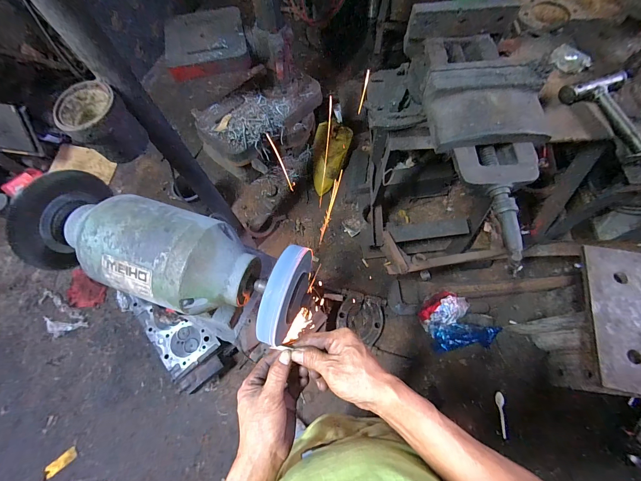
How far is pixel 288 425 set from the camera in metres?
0.36

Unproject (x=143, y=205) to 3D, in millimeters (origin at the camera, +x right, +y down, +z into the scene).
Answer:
(-228, -45, 382)

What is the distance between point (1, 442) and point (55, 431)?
229 mm

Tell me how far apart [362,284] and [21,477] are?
148.6 centimetres

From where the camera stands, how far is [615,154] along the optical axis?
0.79 meters

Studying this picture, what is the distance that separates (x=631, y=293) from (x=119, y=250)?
1.13 m

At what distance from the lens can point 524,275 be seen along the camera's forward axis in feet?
4.19

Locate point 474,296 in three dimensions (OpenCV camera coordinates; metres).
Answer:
(0.653, 0.236, 1.260)

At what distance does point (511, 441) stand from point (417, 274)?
26.81 inches

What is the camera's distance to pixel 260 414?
0.34 meters

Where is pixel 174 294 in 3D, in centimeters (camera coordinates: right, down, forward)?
(-16.9, 6.3, 34.4)

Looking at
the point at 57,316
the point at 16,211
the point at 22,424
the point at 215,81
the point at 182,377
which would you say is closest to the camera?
the point at 16,211

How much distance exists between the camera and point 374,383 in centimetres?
32.7

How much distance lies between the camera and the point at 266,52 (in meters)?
1.23

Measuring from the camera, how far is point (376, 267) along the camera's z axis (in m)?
1.33

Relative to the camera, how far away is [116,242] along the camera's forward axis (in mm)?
353

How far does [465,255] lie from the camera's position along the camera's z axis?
1.15 m

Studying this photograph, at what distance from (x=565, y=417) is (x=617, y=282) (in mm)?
620

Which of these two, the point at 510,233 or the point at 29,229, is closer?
the point at 29,229

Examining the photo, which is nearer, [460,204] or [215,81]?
[460,204]

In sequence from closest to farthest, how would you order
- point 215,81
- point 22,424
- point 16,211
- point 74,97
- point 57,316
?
point 16,211 < point 74,97 < point 22,424 < point 57,316 < point 215,81

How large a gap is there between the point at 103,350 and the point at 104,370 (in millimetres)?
89

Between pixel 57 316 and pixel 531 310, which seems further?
pixel 57 316
